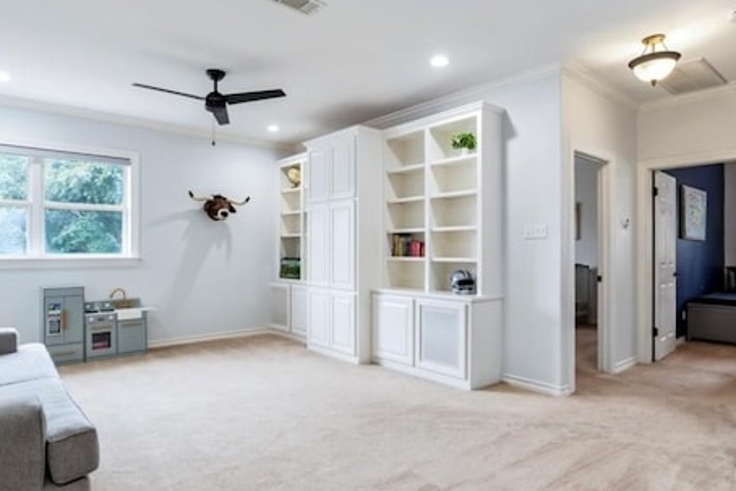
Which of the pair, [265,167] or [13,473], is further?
[265,167]

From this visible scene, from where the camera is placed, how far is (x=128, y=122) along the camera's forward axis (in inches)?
222

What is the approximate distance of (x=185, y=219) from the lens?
20.0ft

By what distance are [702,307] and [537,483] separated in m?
4.98

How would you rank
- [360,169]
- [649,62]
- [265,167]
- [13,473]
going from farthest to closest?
1. [265,167]
2. [360,169]
3. [649,62]
4. [13,473]

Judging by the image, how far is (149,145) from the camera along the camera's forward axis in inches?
229

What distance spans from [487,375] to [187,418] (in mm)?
2438

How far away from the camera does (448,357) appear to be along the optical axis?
4276mm

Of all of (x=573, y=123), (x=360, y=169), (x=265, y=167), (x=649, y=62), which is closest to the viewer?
(x=649, y=62)

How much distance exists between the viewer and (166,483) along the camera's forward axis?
2.50 meters

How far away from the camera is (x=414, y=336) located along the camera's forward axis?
15.1 feet

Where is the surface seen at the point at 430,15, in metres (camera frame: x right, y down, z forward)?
(0.41, -1.50, 3.16)

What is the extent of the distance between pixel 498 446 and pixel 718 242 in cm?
642

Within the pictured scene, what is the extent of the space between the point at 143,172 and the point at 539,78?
447 centimetres

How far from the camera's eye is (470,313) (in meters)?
4.12

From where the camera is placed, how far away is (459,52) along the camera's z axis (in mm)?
3775

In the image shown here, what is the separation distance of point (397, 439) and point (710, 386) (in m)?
2.99

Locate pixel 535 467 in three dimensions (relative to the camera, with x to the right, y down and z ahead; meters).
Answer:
(0.92, 1.21, 2.65)

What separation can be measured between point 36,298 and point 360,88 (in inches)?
157

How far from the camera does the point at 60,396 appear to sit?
2439 mm

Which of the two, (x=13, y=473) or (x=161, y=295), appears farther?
(x=161, y=295)

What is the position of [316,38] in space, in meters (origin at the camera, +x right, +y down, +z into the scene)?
(-0.37, -1.50, 3.51)

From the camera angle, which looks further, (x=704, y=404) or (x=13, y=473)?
(x=704, y=404)
